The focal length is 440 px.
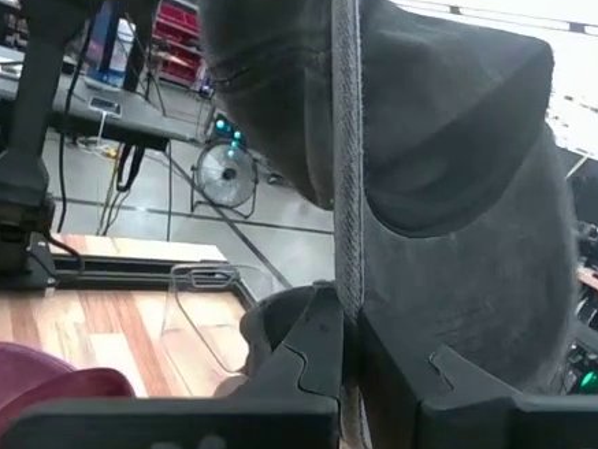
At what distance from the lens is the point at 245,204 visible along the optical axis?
3977 mm

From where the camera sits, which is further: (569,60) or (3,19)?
(569,60)

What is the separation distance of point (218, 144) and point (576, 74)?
306.5 cm

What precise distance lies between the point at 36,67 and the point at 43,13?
6.3 centimetres

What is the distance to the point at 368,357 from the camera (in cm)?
8.3

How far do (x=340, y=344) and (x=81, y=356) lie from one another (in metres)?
0.57

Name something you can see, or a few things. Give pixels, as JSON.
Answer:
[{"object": "clear stand", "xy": [205, 315]}]

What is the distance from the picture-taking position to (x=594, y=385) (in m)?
2.45

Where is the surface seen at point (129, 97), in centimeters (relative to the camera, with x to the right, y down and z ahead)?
(-52.0, -38.9, 137.1)

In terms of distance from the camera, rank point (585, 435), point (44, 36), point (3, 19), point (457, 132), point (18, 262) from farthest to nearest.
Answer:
point (3, 19) > point (18, 262) > point (44, 36) > point (457, 132) > point (585, 435)

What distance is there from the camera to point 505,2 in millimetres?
3898

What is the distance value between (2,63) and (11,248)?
87.1 cm

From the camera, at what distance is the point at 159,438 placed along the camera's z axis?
0.04 meters

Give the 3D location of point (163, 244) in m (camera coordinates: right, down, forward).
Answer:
(-0.265, 0.039, 0.875)

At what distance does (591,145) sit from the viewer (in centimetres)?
363.4

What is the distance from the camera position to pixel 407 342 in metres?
0.07

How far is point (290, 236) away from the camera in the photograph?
387.1 centimetres
